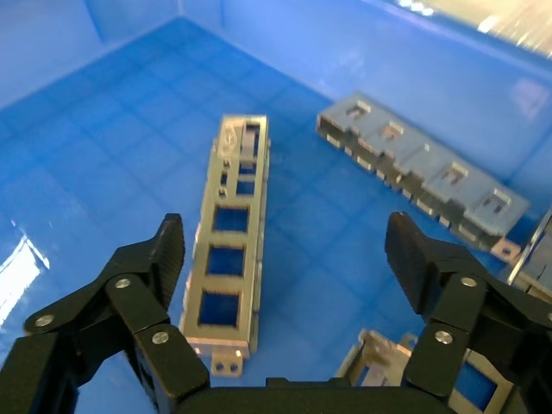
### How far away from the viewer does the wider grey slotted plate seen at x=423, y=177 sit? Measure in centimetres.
19.4 cm

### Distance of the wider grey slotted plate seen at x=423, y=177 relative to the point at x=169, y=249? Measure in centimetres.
13.2 cm

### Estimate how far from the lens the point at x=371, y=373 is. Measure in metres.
0.149 m

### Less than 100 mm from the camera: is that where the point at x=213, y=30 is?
No

